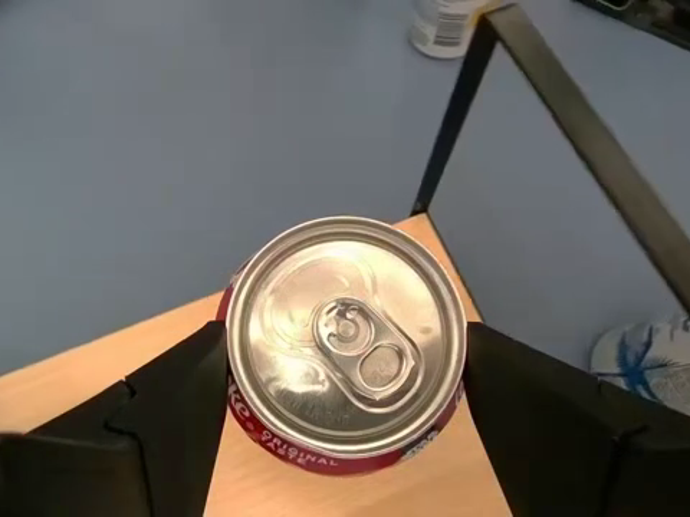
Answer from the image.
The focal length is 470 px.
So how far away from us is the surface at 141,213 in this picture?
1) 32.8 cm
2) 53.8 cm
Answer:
1
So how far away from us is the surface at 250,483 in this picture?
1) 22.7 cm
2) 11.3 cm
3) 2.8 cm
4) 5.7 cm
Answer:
1
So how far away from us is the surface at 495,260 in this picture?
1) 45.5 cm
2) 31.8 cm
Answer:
2
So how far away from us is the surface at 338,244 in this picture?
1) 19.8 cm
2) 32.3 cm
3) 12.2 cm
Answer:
3
